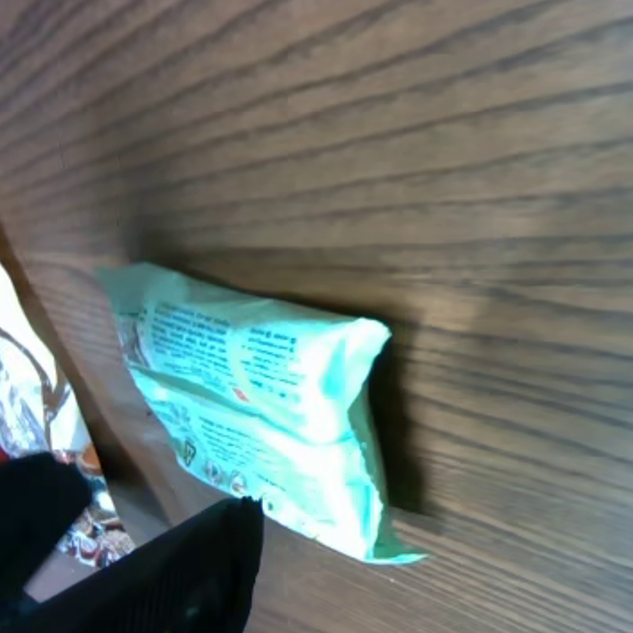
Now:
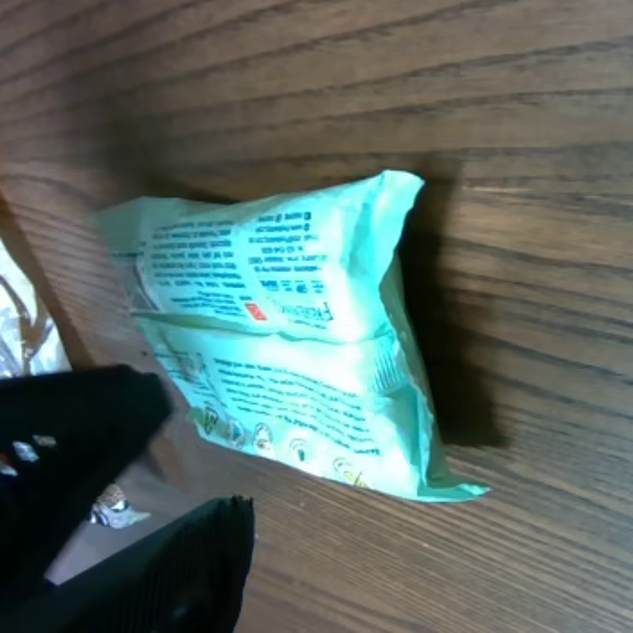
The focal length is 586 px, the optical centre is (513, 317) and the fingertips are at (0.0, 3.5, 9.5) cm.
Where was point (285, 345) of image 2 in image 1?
[263, 426]
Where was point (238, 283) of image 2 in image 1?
[227, 372]
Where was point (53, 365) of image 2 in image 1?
[70, 426]
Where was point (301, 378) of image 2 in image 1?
[274, 452]
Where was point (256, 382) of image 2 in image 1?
[234, 443]
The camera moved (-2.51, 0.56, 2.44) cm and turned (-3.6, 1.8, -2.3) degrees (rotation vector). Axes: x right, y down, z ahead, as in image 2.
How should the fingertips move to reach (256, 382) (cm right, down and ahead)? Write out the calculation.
Match in image 1: (234, 443)
Lens distortion: small
Without the rotation = (234, 443) rotated by (3.6, -1.8, 2.3) degrees = (210, 395)
Shift in x = 210 - 256 = -46 px
Pixels from centre = 210 - 513 = -303 px
Depth = (focal length * move right - pixels from centre * move ahead) / shift = (586 * (-2.51) - (-303) * 2.44) / (-46) = (-1470.86 - (-739.32)) / (-46) = -731.54 / (-46) = 15.9 cm
Right of the camera = (x - centre x) * depth / focal length = (256 - 513) * 15.9 / 586 = -7.0 cm
Down from the camera = (y - centre y) * depth / focal length = (382 - 317) * 15.9 / 586 = 1.8 cm
From the fingertips = (right, down, depth) - fingertips = (-7.0, 1.8, 15.9) - (0.0, 3.5, 9.5) = (-7.0, -1.7, 6.4) cm
Between the fingers? no
